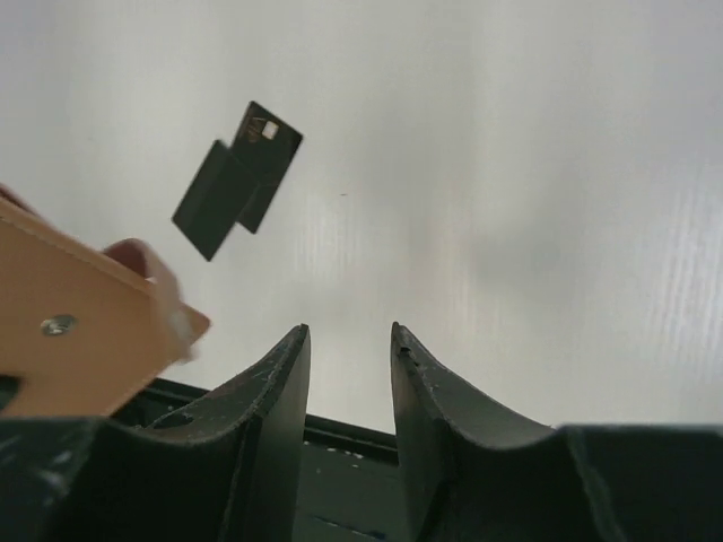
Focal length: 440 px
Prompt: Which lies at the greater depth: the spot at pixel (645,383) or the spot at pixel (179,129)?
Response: The spot at pixel (179,129)

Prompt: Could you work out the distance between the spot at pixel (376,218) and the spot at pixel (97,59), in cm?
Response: 30 cm

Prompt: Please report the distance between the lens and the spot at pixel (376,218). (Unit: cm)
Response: 30 cm

